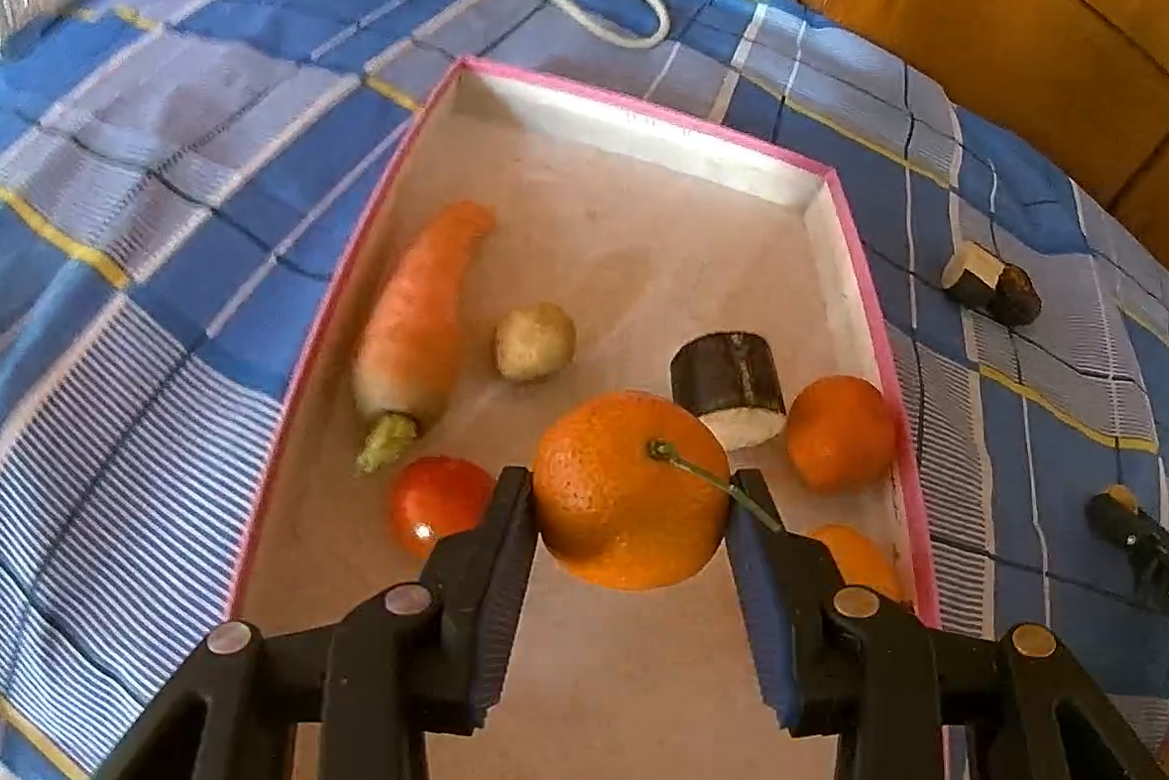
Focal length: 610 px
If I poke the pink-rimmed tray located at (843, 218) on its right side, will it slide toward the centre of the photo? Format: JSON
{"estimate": "yes"}
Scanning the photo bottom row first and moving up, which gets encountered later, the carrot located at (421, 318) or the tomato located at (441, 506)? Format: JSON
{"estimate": "the carrot"}
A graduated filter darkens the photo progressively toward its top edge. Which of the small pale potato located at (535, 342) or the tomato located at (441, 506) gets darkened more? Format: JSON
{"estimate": "the small pale potato"}
